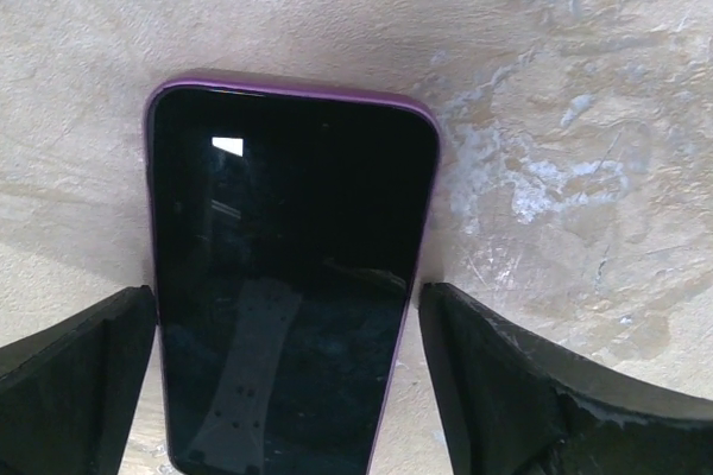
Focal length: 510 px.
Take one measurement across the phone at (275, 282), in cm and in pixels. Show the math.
Physical size ≈ 7.0 cm
Edge pixels: (155, 271), (408, 295)
Size in pixels = √((408 - 155)² + (295 - 271)²) = 254 px
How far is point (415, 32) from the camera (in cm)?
11.6
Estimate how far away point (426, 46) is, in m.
0.118
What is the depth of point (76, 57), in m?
0.121
